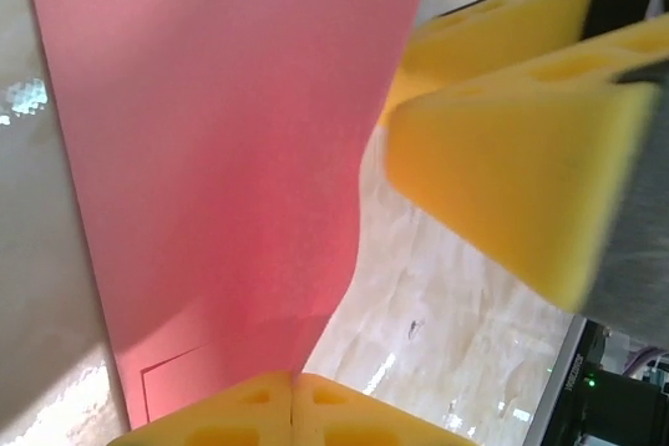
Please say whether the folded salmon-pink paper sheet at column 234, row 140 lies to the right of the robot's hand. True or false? False
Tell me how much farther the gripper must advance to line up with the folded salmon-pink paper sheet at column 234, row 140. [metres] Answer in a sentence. Looking down the gripper's axis, the fingertips are behind the folded salmon-pink paper sheet at column 234, row 140 by 0.046 m.
